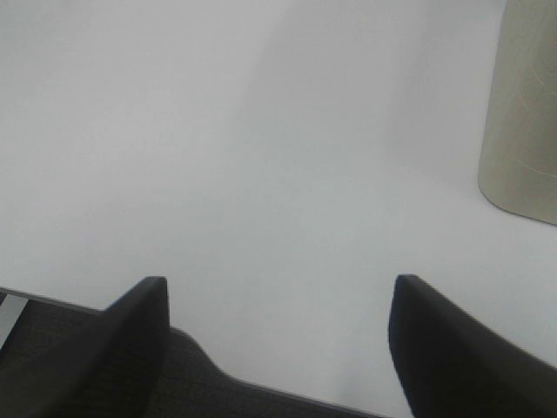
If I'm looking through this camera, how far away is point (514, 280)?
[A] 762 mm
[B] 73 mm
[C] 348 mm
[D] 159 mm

[C]

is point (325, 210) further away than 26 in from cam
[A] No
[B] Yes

[A]

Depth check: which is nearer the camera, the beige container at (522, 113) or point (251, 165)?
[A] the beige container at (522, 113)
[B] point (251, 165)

[A]

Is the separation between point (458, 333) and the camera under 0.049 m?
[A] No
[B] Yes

[A]

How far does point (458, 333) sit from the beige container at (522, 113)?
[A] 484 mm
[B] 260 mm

[B]

